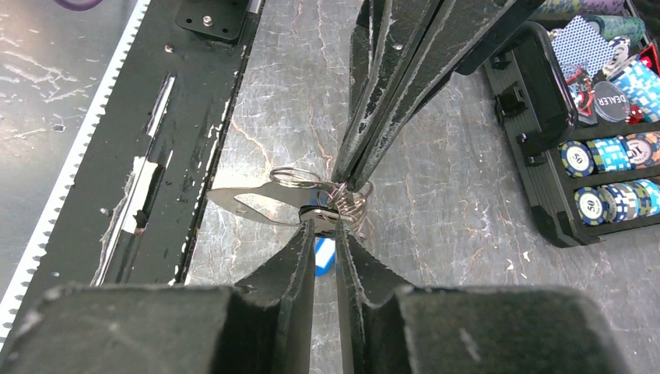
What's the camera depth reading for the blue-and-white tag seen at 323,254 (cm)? Approximately 32.0 centimetres.
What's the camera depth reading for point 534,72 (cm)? Approximately 34.4 centimetres.
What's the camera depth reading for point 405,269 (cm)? Approximately 34.5 centimetres.
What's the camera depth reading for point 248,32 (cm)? Approximately 38.9 centimetres.
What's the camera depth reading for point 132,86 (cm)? Approximately 34.3 centimetres.
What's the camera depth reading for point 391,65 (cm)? Approximately 10.8 centimetres.
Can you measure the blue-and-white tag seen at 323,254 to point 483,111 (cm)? Approximately 27.3 centimetres.
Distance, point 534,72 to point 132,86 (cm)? Approximately 41.3 centimetres.
